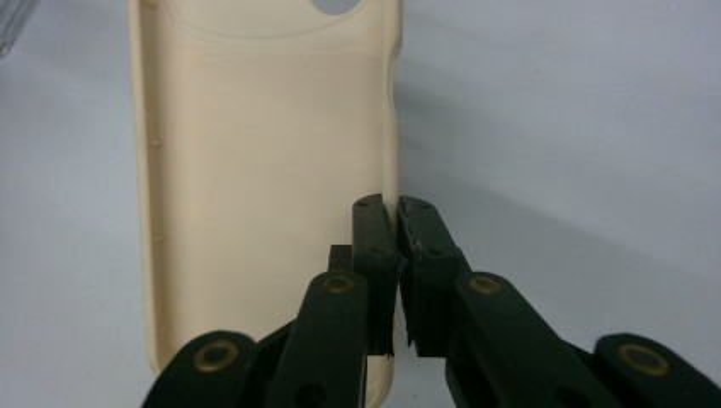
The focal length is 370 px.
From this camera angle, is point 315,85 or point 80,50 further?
point 80,50

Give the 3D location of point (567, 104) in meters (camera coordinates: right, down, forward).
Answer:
(0.083, -0.040, 0.148)

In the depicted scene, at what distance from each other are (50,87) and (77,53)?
0.079 ft

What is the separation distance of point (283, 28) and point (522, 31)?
4.45 inches

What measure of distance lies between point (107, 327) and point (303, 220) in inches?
5.71

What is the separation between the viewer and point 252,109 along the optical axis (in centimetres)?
9.3

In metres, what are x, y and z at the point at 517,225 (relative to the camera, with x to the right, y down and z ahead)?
(0.062, 0.009, 0.146)

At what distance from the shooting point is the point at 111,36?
19.8cm

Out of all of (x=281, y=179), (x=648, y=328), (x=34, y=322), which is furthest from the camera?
(x=34, y=322)

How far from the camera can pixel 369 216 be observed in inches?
3.27

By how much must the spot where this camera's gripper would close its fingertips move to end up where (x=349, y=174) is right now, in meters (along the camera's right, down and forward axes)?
(-0.011, -0.014, -0.022)

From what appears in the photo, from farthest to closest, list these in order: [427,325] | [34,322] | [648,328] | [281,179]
[34,322]
[648,328]
[281,179]
[427,325]

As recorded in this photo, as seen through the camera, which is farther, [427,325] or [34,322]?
[34,322]

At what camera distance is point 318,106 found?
90mm

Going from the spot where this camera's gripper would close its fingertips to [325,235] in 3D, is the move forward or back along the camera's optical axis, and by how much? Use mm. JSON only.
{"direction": "back", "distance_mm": 19}

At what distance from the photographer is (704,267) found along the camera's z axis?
0.432ft

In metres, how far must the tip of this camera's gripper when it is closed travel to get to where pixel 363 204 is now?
0.026

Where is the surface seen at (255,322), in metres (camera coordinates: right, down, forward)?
(-0.028, 0.032, 0.098)

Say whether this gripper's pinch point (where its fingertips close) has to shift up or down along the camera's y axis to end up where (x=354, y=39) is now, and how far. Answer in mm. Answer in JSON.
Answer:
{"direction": "up", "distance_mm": 45}

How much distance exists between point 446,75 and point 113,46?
0.578 ft

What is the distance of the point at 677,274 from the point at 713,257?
0.043ft

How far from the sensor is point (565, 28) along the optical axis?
0.499ft

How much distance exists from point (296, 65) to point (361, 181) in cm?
3.3

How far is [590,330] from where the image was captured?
13.6 cm

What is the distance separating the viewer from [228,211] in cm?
9.5

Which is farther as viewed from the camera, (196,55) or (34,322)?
(34,322)

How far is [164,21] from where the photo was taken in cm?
9.3
